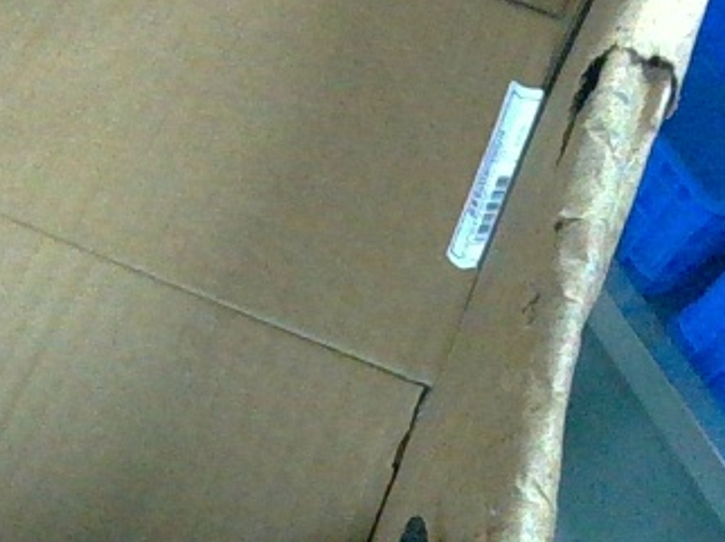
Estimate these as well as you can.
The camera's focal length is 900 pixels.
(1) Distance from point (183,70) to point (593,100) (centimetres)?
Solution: 23.5 centimeters.
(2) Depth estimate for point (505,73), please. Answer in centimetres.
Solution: 31.1 centimeters.
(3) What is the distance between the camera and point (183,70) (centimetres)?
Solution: 30.5 centimeters.
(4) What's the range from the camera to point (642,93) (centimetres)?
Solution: 9.0 centimeters.
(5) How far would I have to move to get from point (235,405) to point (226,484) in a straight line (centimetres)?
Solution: 2.3 centimeters.
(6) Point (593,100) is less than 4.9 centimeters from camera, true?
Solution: No.
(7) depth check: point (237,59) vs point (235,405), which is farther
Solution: Point (237,59).
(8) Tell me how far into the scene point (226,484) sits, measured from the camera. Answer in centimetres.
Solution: 25.0 centimeters.
